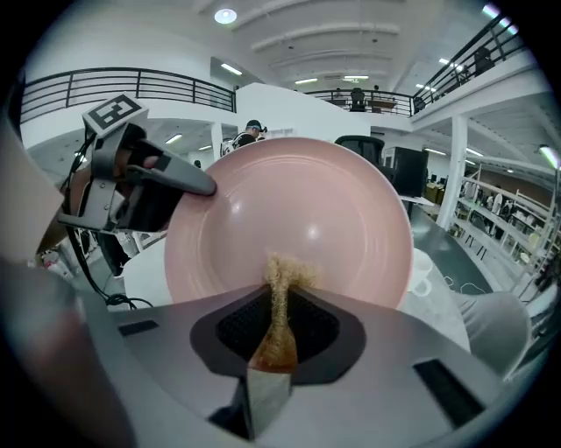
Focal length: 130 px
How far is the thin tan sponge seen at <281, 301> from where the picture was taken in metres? Depth: 0.10 meters.
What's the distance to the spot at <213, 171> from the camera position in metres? Estimated at 0.15 meters.
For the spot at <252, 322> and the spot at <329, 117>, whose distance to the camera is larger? It would be the spot at <329, 117>.
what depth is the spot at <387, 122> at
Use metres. That's 2.89 meters.
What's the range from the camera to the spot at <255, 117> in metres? That's 3.14 meters.
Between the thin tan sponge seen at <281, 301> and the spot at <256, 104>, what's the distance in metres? About 4.41 meters apart.
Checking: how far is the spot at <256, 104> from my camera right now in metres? Somewhere near 2.95 meters.
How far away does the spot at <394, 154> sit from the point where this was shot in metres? Roughly 0.98 meters from the viewpoint.
